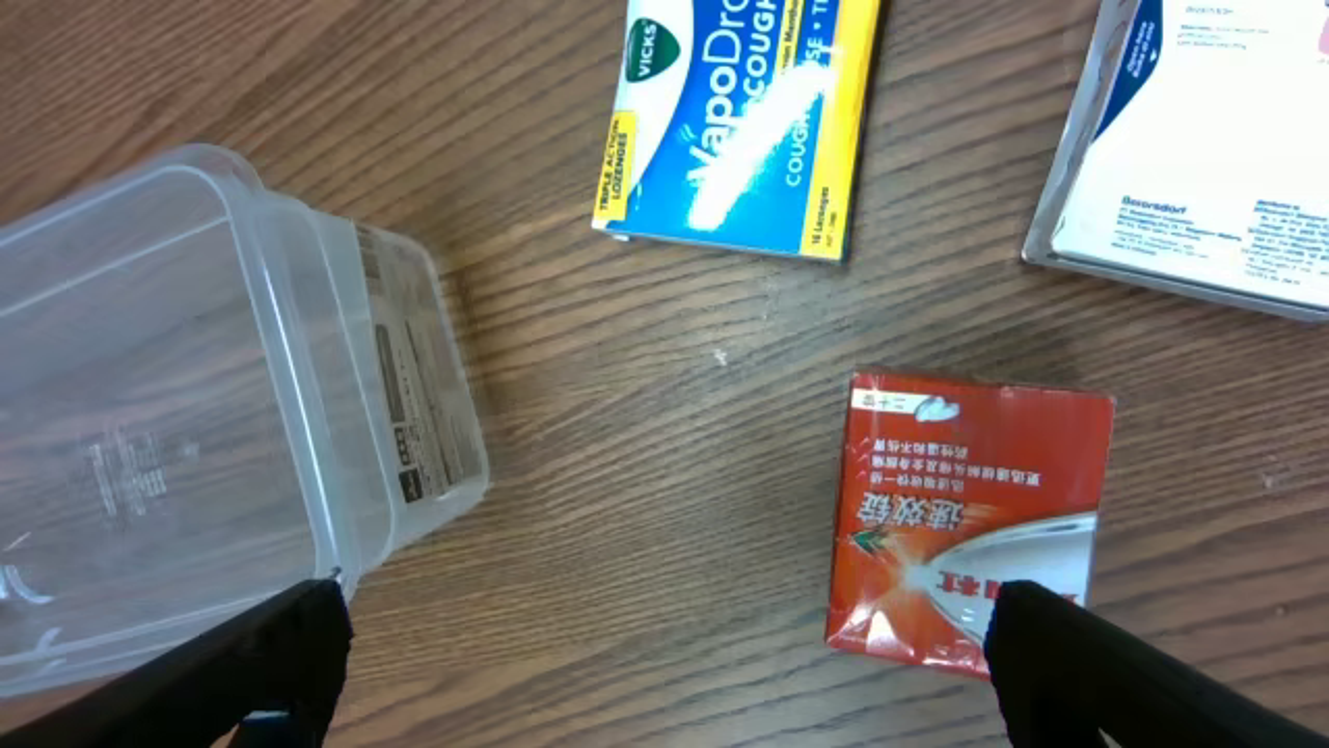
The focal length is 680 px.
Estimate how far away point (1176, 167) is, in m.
0.169
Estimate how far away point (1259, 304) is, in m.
0.170
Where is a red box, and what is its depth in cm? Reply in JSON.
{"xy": [966, 518], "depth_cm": 19.6}
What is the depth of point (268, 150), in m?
0.291
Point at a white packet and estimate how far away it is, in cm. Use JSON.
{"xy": [1203, 144], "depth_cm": 16.7}
